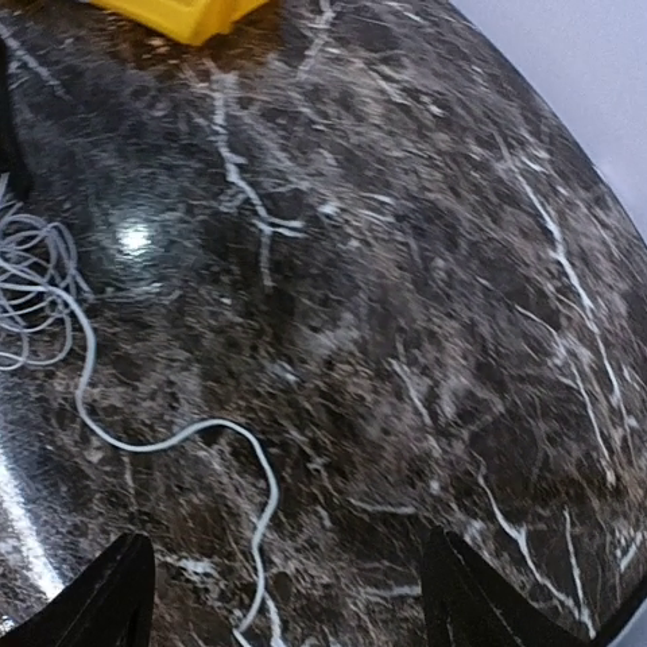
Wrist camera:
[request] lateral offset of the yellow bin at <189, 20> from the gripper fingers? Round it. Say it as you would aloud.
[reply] Left three inches.
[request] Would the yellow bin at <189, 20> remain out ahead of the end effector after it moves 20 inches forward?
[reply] No.
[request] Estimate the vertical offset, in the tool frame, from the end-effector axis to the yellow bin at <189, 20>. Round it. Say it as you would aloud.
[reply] Up seven inches.
